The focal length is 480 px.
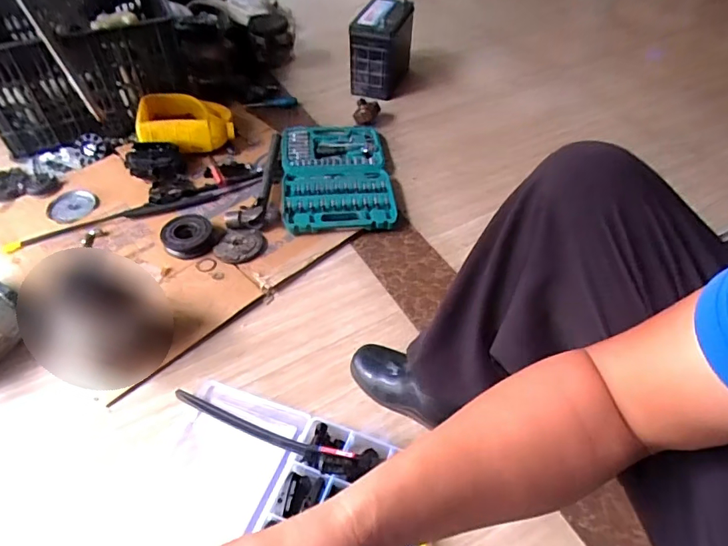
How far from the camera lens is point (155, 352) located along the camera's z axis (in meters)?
0.853

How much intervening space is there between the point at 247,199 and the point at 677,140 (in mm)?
1239

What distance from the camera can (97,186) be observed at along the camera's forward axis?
1.131m

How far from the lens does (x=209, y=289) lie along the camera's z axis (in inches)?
37.13

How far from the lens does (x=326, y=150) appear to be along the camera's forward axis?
1221 mm

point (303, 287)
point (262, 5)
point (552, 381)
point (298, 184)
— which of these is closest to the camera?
point (552, 381)

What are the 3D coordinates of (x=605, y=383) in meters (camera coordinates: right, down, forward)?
(0.171, 0.078, 0.342)

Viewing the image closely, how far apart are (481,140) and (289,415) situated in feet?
3.285

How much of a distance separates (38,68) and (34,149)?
215mm

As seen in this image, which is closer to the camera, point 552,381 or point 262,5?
point 552,381

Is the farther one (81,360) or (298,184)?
(298,184)

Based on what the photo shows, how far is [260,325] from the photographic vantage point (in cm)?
91.2

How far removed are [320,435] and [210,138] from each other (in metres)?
0.764

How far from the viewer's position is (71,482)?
2.471 ft

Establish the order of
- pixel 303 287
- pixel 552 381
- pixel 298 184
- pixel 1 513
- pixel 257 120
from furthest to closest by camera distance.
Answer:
pixel 257 120
pixel 298 184
pixel 303 287
pixel 1 513
pixel 552 381

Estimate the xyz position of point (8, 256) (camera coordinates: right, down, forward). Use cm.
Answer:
(-73.8, -3.5, 100.2)

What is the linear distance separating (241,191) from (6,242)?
507mm

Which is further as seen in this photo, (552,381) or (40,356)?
(40,356)

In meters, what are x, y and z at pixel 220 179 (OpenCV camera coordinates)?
(-0.336, -0.219, 1.132)

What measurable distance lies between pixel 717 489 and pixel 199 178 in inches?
43.26

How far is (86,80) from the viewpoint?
1.167 meters

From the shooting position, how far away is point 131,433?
2.591ft

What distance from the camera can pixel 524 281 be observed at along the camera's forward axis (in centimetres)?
46.6
